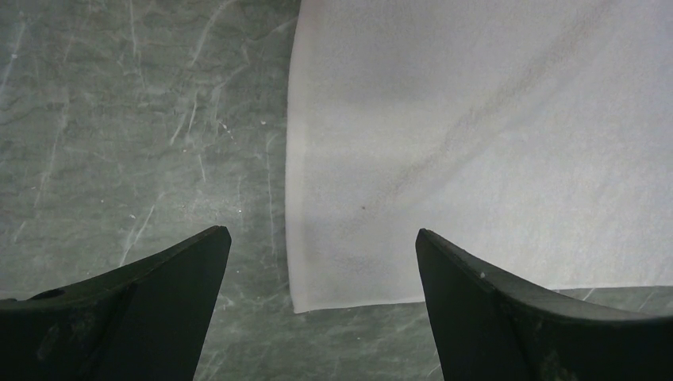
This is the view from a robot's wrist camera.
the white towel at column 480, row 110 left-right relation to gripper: right
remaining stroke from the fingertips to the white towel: 14 cm
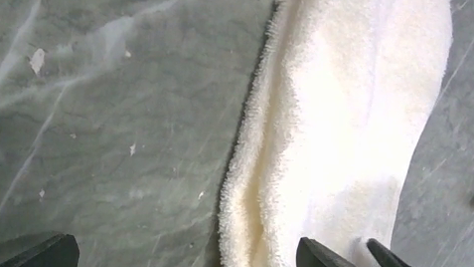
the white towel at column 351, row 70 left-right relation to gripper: right
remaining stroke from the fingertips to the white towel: 9 cm
